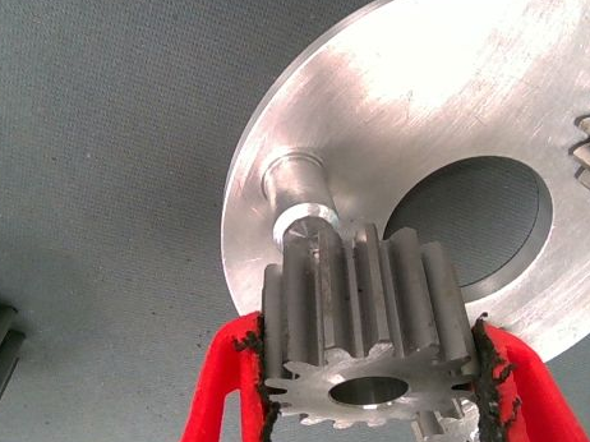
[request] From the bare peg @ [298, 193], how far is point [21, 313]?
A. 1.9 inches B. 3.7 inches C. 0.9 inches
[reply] B.
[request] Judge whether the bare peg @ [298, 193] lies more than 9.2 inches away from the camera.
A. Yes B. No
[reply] B.
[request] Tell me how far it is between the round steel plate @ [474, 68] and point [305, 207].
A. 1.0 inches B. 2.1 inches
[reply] B.
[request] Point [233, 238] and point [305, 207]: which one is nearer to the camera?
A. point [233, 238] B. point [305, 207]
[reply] B.
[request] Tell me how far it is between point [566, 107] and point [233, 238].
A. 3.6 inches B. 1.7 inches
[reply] A.
